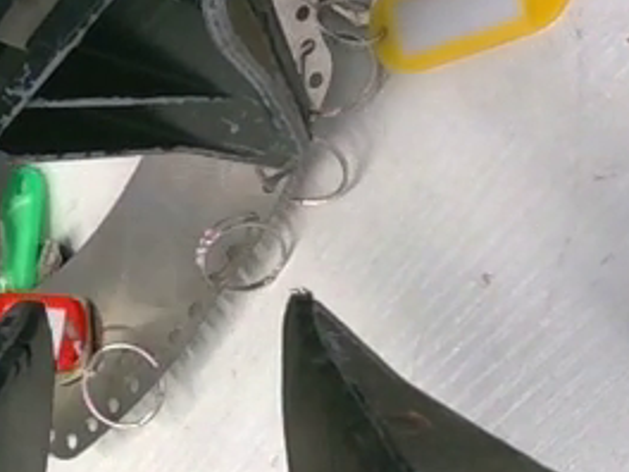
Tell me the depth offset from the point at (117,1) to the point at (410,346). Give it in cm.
Approximately 7.7cm.
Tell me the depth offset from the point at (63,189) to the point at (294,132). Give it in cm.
Approximately -9.0cm.
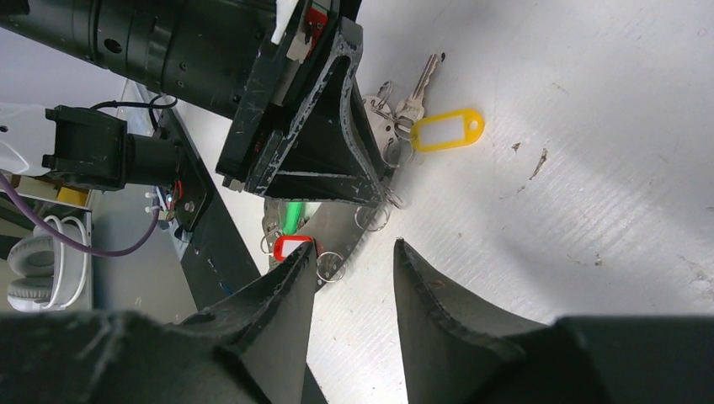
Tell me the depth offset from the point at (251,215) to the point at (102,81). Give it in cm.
Approximately 27.9cm.
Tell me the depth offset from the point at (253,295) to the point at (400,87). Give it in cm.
Approximately 16.6cm.
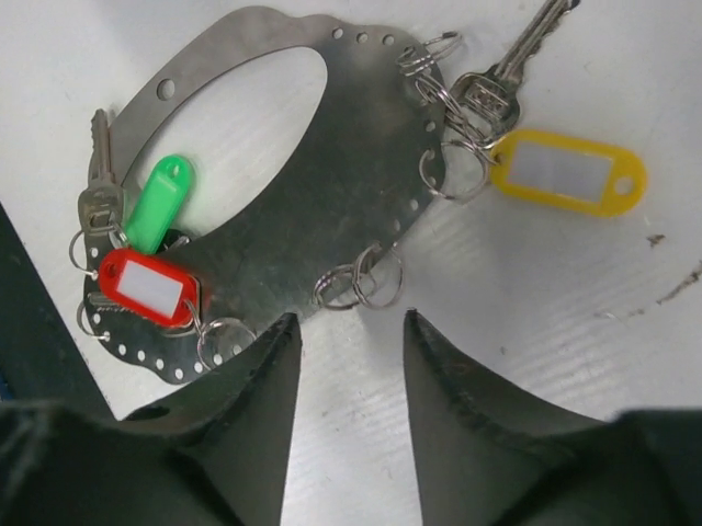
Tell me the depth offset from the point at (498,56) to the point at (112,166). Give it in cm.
Approximately 5.1cm.
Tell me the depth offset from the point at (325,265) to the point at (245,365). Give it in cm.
Approximately -8.1cm.
